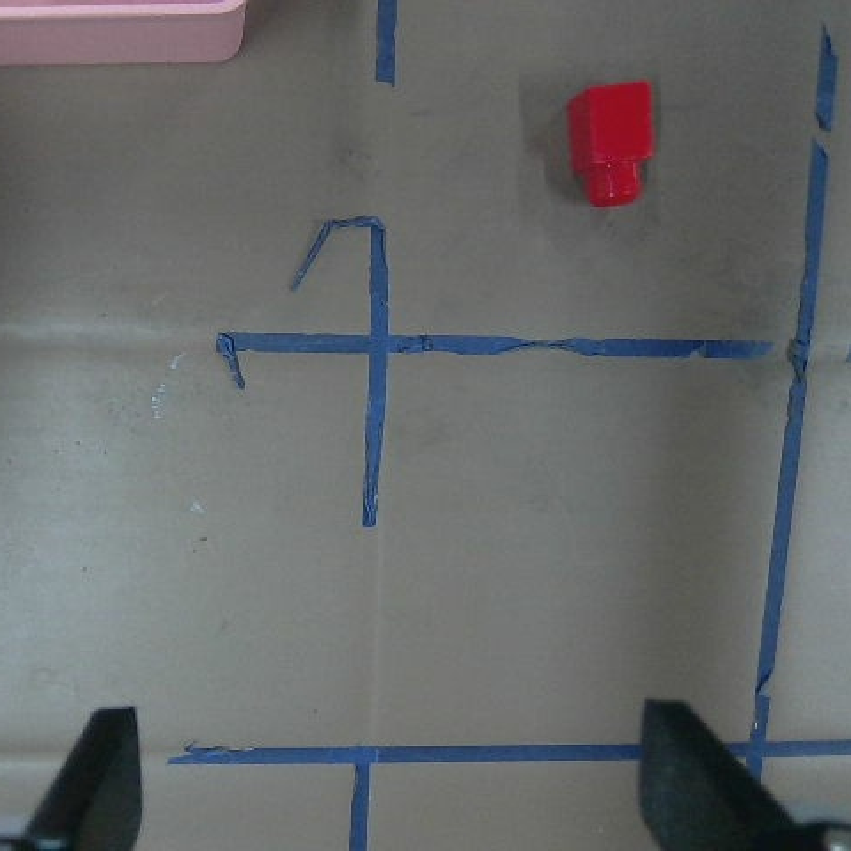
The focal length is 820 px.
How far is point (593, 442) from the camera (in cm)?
46.2
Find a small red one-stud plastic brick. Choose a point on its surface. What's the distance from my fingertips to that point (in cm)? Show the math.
Where the fingertips would meet: pixel (387, 728), depth ≈ 16.0 cm
Small red one-stud plastic brick: pixel (608, 142), depth ≈ 40.6 cm
Ahead = object depth − fingertip depth = 40.6 − 16.0 = 24.6 cm
Right of the fingertips ≈ 12.7 cm
Down from the fingertips ≈ -19.8 cm
Total distance = √(ahead² + right² + down²) = √(24.6² + 12.7² + (-19.8)²) = 34.0 cm
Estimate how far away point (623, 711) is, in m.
0.488
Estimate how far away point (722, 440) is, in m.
0.466
